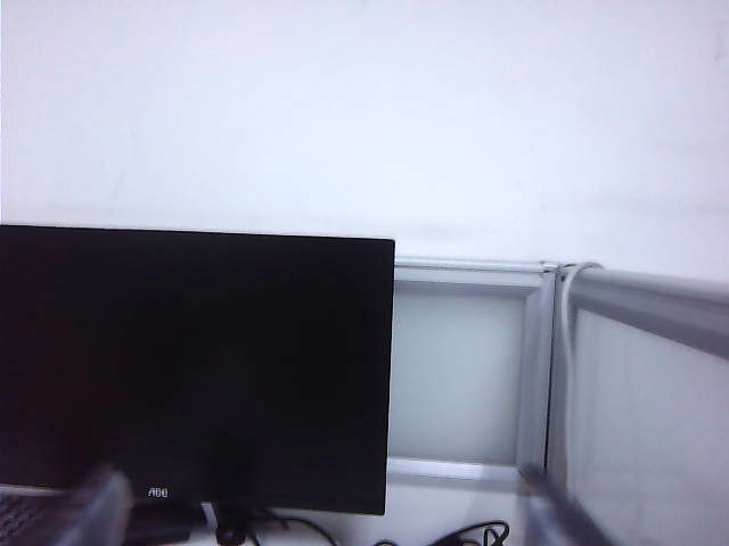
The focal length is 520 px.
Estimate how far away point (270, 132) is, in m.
0.732
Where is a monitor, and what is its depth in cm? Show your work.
Pixel: (213, 364)
Opposite edges: (187, 501), (197, 232)
Apparent size = sqrt((197 - 187)**2 + (501 - 232)**2) = 269 px
True size ~ 32.0 cm
Depth = focal length * true size / apparent size = 520 * 32.0 / 269 = 61.9 cm
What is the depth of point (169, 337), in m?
0.609
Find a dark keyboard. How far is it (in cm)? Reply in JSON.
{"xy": [21, 511], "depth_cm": 67.8}
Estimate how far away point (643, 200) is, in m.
0.712
